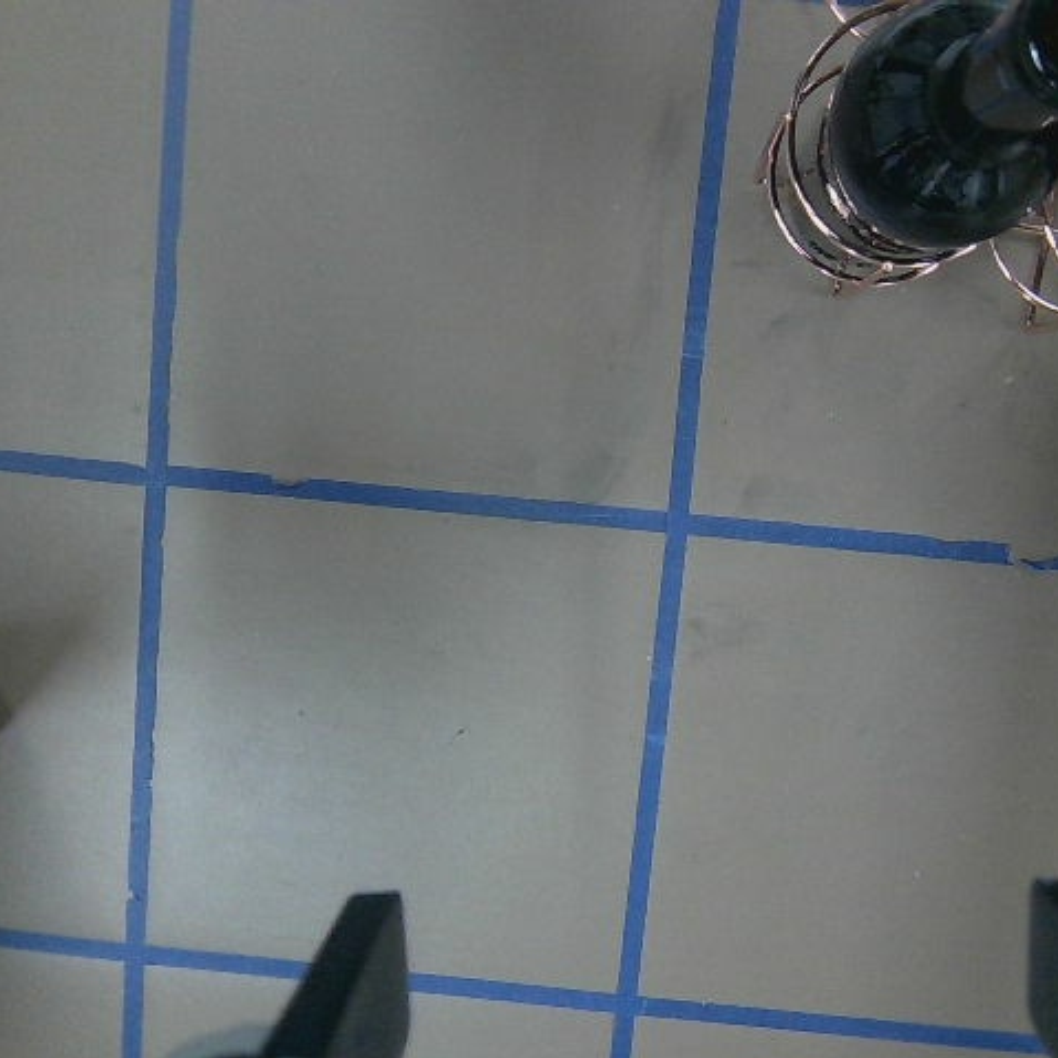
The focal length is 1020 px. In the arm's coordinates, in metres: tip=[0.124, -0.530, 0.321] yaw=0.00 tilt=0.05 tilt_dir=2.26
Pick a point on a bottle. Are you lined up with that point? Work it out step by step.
Bottle: at (955, 98)
Where the gripper would land: (684, 617)
Offset right in the image ≈ 0.068 m
Offset up in the image ≈ 0.162 m
Image right, in the arm's axes = (cos(yaw), sin(yaw)) = (cos(0.00), sin(0.00)) = (1.000, 0.000)
Image up, in the arm's axes = (-sin(yaw), cos(yaw)) = (0.000, 1.000)
Move = offset right * image right + offset up * image up = 0.068 * (1.000, 0.000) + 0.162 * (0.000, 1.000) = (0.068, 0.162) m
New position = tip + move = (0.124, -0.530) + (0.068, 0.162) = (0.192, -0.368) m
Distance to move = sqrt(0.068^2 + 0.162^2) = 0.176 m
Lined up (within 0.02 m)? 0.176 >= 0.02, so no
